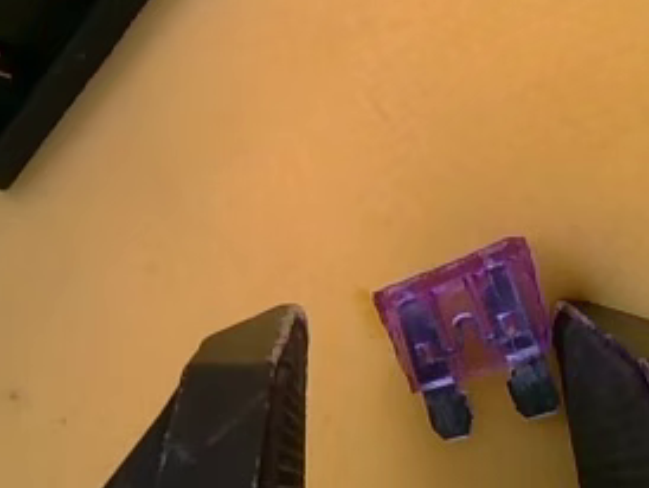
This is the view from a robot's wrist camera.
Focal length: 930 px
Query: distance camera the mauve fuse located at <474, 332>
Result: Depth: 9.8cm.
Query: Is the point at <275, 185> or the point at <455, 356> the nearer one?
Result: The point at <455, 356>.
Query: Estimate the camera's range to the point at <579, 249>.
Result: That's 9.5cm.
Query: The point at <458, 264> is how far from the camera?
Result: Close to 10.0cm.
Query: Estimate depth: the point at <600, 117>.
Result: It's roughly 9.5cm from the lens.
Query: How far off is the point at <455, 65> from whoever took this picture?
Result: About 10.7cm from the camera.
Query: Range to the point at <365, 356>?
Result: I'd say 11.0cm.
